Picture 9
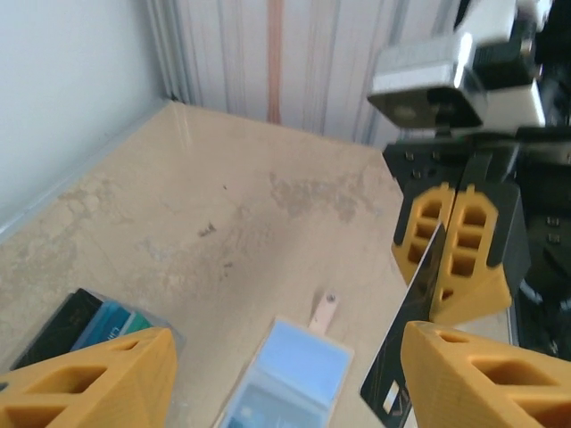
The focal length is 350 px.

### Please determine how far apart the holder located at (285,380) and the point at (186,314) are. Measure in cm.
14.9

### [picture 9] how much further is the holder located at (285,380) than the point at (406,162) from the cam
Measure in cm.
18.3

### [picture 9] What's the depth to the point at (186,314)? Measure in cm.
44.1

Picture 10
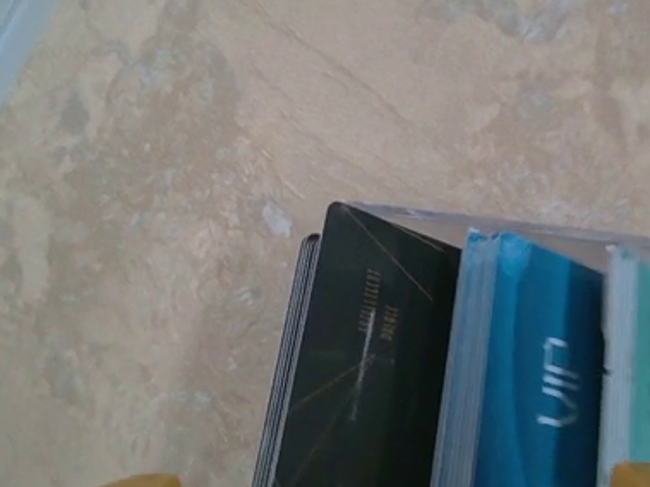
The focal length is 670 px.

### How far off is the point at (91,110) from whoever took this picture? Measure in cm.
29.8

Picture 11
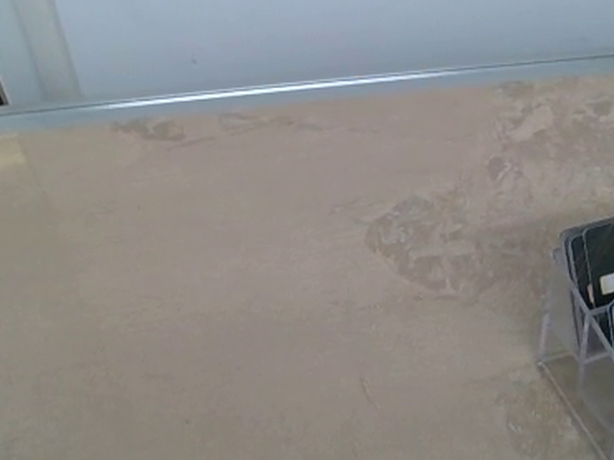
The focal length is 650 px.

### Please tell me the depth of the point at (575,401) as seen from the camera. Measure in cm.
31.3

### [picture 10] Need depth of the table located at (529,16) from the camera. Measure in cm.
24.3

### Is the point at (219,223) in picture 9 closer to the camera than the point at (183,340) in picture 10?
No

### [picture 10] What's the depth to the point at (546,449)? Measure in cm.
14.4

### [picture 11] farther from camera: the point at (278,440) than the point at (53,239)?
No

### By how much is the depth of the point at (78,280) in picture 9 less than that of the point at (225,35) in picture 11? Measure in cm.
8.5

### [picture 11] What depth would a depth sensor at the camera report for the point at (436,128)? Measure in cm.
46.4

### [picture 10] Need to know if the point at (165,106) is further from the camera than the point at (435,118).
Yes

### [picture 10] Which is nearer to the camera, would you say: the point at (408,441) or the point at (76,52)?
point at (408,441)

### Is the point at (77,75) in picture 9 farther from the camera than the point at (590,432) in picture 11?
Yes

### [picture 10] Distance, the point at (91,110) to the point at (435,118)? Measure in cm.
15.2

